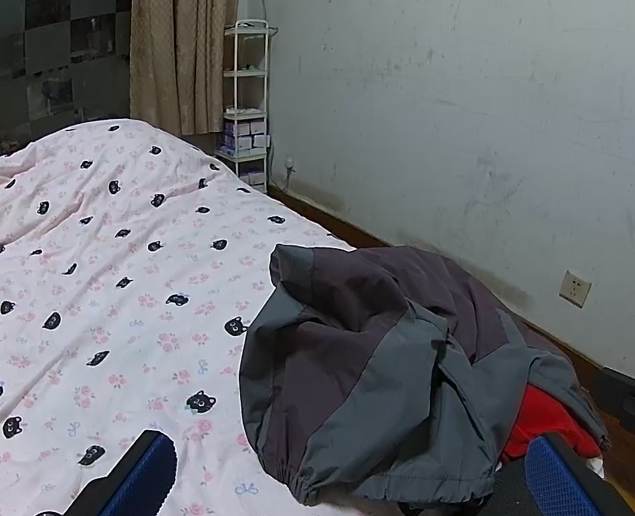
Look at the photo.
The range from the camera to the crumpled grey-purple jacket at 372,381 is 29 cm.
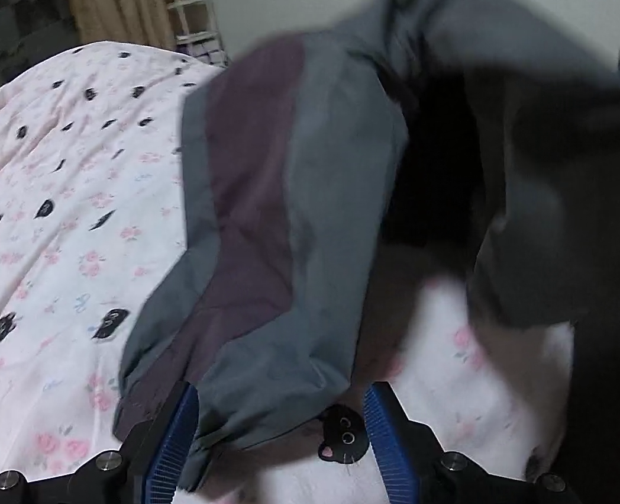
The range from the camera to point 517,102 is 9 cm.
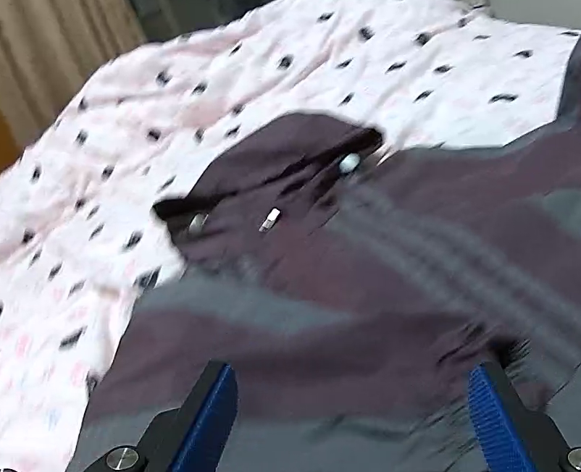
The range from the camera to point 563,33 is 56 cm.
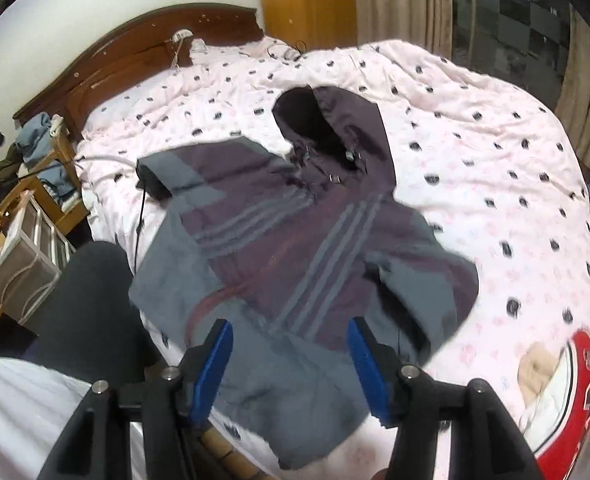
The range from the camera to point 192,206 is 38 cm.
